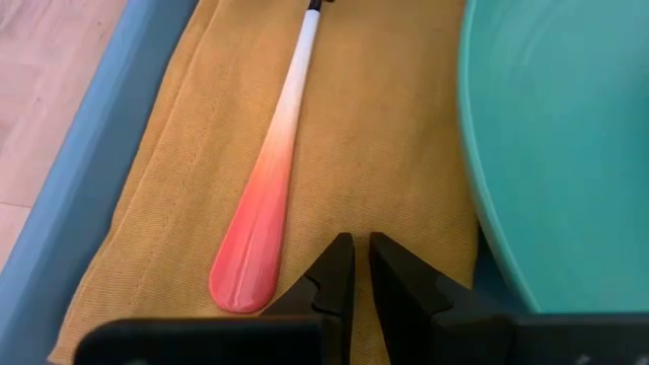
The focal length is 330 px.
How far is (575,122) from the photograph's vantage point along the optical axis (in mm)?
118

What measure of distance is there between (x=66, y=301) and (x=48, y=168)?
0.187ft

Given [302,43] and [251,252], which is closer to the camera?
[251,252]

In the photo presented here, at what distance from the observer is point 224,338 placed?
36 mm

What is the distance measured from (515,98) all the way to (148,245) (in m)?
0.132

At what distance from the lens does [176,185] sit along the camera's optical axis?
10.1 centimetres

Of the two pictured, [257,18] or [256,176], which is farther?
[257,18]

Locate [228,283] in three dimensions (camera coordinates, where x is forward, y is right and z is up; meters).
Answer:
(0.093, -0.028, -0.028)

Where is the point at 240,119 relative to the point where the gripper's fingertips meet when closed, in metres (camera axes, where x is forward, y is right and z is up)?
(0.001, -0.039, 0.041)

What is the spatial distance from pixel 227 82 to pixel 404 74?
2.55 inches

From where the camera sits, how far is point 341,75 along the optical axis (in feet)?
0.402

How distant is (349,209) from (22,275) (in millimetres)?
91

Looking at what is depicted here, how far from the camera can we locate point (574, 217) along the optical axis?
4.30 inches

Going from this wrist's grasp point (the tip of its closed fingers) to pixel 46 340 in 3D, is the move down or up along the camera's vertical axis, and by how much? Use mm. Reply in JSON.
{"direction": "down", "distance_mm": 22}

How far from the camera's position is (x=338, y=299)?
63mm

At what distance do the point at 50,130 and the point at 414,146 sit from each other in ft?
0.447

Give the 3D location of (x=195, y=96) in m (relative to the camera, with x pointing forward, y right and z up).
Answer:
(0.111, -0.045, 0.030)

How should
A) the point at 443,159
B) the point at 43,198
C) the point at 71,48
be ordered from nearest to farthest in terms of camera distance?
the point at 43,198
the point at 443,159
the point at 71,48

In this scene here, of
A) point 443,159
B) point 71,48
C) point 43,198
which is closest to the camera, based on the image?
point 43,198

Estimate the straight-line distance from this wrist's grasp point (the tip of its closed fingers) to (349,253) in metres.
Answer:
0.022

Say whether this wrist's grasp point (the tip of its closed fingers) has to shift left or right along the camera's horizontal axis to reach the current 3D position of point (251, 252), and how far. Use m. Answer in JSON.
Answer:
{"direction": "left", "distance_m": 0.032}

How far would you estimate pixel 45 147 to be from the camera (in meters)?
0.121

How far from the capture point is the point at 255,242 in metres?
0.097

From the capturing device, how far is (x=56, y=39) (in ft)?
0.446

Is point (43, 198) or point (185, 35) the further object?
point (185, 35)

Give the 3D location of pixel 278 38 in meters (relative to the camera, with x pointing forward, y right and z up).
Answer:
(0.127, -0.019, 0.057)

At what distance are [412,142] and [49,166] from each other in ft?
0.434
